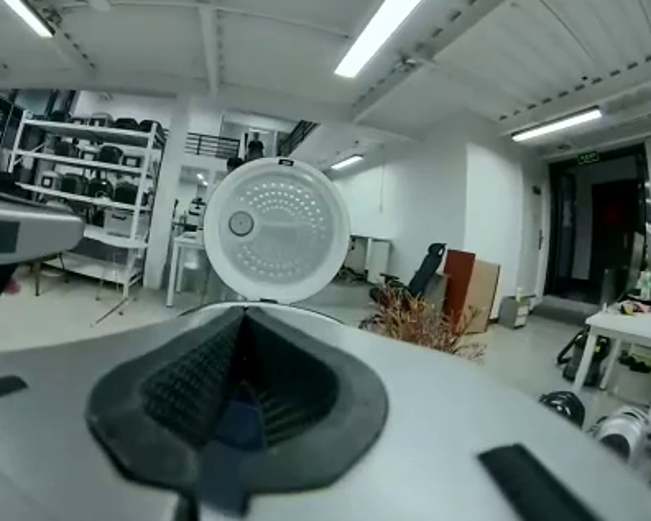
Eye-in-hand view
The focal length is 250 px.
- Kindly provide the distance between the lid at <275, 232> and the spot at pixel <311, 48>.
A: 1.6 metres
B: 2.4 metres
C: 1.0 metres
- B
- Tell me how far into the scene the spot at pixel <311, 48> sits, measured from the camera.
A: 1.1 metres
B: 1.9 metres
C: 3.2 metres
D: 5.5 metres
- B
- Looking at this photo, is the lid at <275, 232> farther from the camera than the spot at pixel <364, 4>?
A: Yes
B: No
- B
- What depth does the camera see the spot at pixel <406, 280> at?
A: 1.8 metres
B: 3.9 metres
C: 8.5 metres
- B
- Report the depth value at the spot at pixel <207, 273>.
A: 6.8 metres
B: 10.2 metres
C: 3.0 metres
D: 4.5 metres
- C
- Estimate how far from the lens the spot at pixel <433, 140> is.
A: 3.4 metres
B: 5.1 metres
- A
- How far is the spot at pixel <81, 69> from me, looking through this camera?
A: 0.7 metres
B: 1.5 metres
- B
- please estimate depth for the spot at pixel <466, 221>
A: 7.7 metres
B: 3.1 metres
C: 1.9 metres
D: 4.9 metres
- B
